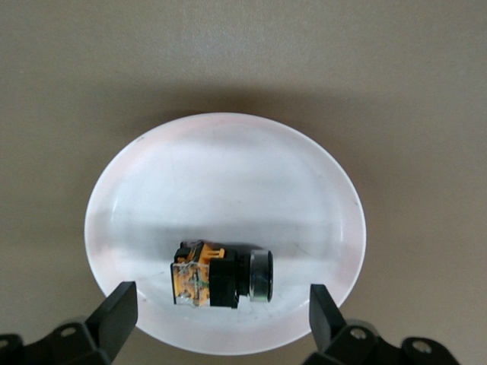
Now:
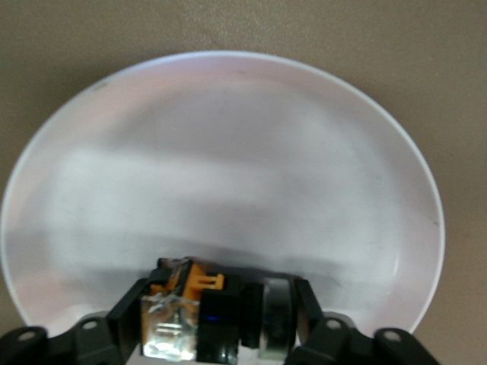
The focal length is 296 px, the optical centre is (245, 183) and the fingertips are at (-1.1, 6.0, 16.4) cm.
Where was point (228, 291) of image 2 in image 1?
[227, 258]
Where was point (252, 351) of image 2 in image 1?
[246, 297]
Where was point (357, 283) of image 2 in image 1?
[316, 246]
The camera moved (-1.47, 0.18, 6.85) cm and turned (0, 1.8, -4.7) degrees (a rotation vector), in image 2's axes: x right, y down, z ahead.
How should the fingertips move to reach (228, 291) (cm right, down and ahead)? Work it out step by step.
Same point in image 1: (227, 258)
Lens distortion: small
Corrected for the turn = (227, 258) rotated by (0, -1.8, 4.7) degrees = (212, 256)
Disparity in y = 256 - 291 = -35 px
Pixels from centre = 256 - 183 = 73 px
Depth = (focal length * move down - pixels from centre * move ahead) / disparity = (296 * 0.18 - 73 * 6.85) / (-35) = (53.28 - 500.05) / (-35) = -446.77 / (-35) = 12.8 cm
Right of the camera = (x - centre x) * depth / focal length = (228 - 245) * 12.8 / 296 = -0.7 cm
Down from the camera = (y - centre y) * depth / focal length = (291 - 183) * 12.8 / 296 = 4.7 cm
From the fingertips = (right, down, depth) - fingertips = (-0.7, 4.7, 12.8) - (-1.1, 6.0, 16.4) = (0.4, -1.3, -3.6) cm
Between the fingers? maybe
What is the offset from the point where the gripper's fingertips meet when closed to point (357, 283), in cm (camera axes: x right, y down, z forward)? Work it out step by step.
Same point in image 1: (316, 246)
Lens distortion: small
Corrected for the turn = (316, 246) rotated by (0, -1.8, 4.7) degrees = (301, 251)
Disparity in x = 301 - 357 = -56 px
Pixels from centre = 301 - 245 = 56 px
Depth = (focal length * move right - pixels from centre * move ahead) / disparity = (296 * (-1.47) - 56 * 6.85) / (-56) = (-435.12 - 383.6) / (-56) = -818.72 / (-56) = 14.6 cm
Right of the camera = (x - centre x) * depth / focal length = (357 - 245) * 14.6 / 296 = 5.5 cm
Down from the camera = (y - centre y) * depth / focal length = (283 - 183) * 14.6 / 296 = 4.9 cm
From the fingertips = (right, down, depth) - fingertips = (5.5, 4.9, 14.6) - (-1.1, 6.0, 16.4) = (6.6, -1.1, -1.8) cm
Between the fingers? no
